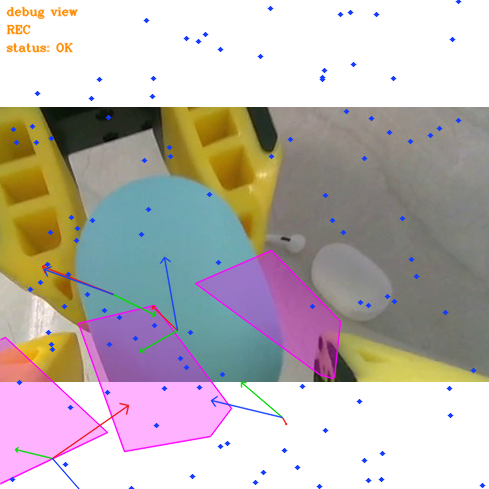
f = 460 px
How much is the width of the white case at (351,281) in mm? 59 millimeters
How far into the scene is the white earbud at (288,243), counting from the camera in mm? 362 millimeters
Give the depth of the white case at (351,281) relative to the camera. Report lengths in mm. 325 millimeters
